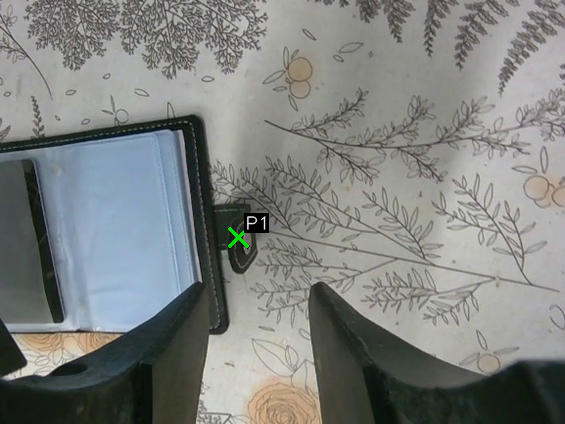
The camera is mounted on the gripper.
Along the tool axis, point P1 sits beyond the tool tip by 3.5 centimeters.
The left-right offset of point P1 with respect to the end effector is 0.9 centimeters to the left.
